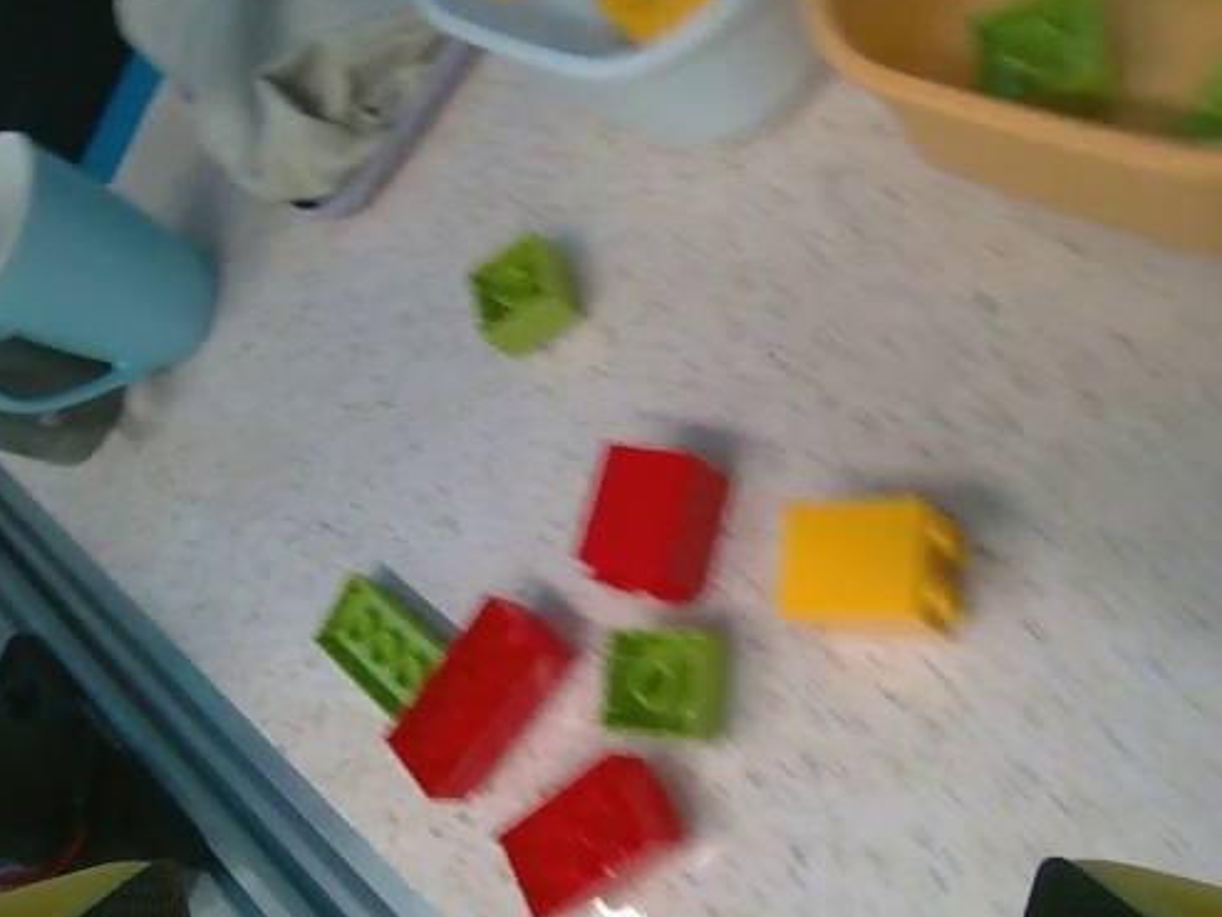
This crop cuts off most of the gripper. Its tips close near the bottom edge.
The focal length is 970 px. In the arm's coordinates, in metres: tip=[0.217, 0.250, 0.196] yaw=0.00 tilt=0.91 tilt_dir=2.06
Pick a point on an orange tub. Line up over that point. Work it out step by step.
Orange tub: pixel (893, 8)
Going straight down, the gripper lands at: (987, 873)
Error right in the picture ≈ 0.012 m, ignoring height (the point only appears left of the landing spot because of the viewpoint)
Error up in the picture ≈ 0.245 m
Picture right, in the arm's axes = (cos(yaw), sin(yaw)) = (cos(0.00), sin(0.00)) = (1.000, 0.000)
Picture up, in the arm's axes = (-sin(yaw), cos(yaw)) = (0.000, 1.000)
Move = error right * picture right + error up * picture up = 0.012 * (1.000, 0.000) + 0.245 * (0.000, 1.000) = (0.012, 0.245) m
New position = tip + move = (0.217, 0.250) + (0.012, 0.245) = (0.229, 0.495) m
Length of the move = sqrt(0.012^2 + 0.245^2) = 0.245 m
Lined up already (within 0.02 m)? 0.245 >= 0.02, so no
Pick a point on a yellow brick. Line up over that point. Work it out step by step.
Yellow brick: pixel (876, 563)
Going straight down, the gripper lands at: (987, 873)
Error right in the picture ≈ -0.011 m
Error up in the picture ≈ 0.075 m
Picture right, in the arm's axes = (cos(yaw), sin(yaw)) = (cos(0.00), sin(0.00)) = (1.000, 0.000)
Picture up, in the arm's axes = (-sin(yaw), cos(yaw)) = (0.000, 1.000)
Move = error right * picture right + error up * picture up = -0.011 * (1.000, 0.000) + 0.075 * (0.000, 1.000) = (-0.011, 0.075) m
New position = tip + move = (0.217, 0.250) + (-0.011, 0.075) = (0.206, 0.325) m
Length of the move = sqrt((-0.011)^2 + 0.075^2) = 0.076 m
Lined up already (within 0.02 m)? 0.076 >= 0.02, so no
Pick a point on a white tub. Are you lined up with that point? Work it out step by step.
White tub: pixel (739, 63)
Going straight down, the gripper lands at: (987, 873)
Error right in the picture ≈ -0.031 m
Error up in the picture ≈ 0.231 m
Picture right, in the arm's axes = (cos(yaw), sin(yaw)) = (cos(0.00), sin(0.00)) = (1.000, 0.000)
Picture up, in the arm's axes = (-sin(yaw), cos(yaw)) = (0.000, 1.000)
Move = error right * picture right + error up * picture up = -0.031 * (1.000, 0.000) + 0.231 * (0.000, 1.000) = (-0.031, 0.231) m
New position = tip + move = (0.217, 0.250) + (-0.031, 0.231) = (0.186, 0.481) m
Length of the move = sqrt((-0.031)^2 + 0.231^2) = 0.233 m
Lined up (within 0.02 m)? 0.233 >= 0.02, so no
